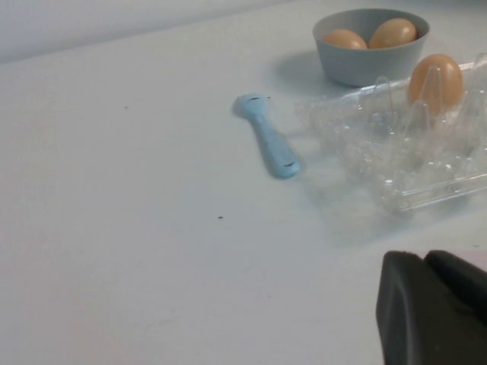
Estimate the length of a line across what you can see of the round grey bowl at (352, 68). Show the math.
Actual size: about 11.5 cm
Opposite edges: (320, 56), (428, 33)
Apparent size = sqrt((428 - 320)^2 + (56 - 33)^2) = 110 px
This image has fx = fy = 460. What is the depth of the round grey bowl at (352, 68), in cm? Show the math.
Distance from the camera = focal length * actual size / apparent size = 460 * 11.5 / 110 = 48.1 cm
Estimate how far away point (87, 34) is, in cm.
72.1
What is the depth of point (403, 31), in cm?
49.6
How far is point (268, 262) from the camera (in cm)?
32.4
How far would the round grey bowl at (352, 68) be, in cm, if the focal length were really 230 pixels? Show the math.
Distance from the camera = focal length * actual size / apparent size = 230 * 11.5 / 110 = 24.0 cm
